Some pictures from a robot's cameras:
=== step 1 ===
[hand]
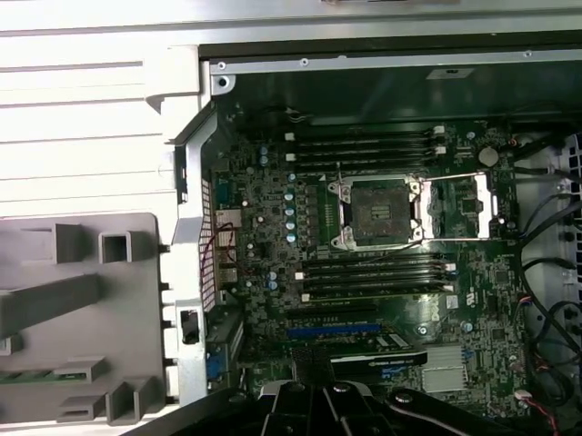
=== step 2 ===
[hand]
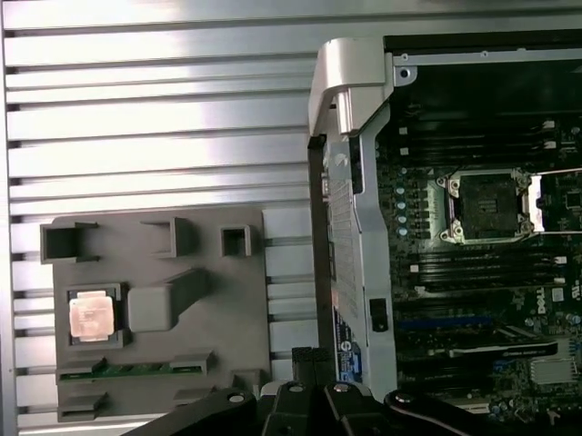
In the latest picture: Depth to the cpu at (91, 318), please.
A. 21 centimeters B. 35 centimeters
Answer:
B. 35 centimeters
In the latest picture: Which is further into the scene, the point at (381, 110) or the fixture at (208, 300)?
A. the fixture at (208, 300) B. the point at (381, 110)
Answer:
A. the fixture at (208, 300)
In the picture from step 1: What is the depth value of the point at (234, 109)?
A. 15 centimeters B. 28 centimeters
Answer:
B. 28 centimeters
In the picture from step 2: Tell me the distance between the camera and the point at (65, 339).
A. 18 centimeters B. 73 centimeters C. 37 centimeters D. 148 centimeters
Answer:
C. 37 centimeters
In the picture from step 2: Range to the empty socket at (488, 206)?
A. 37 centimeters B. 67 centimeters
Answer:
A. 37 centimeters
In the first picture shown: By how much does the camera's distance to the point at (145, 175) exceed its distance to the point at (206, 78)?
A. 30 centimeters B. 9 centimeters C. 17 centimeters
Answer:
C. 17 centimeters
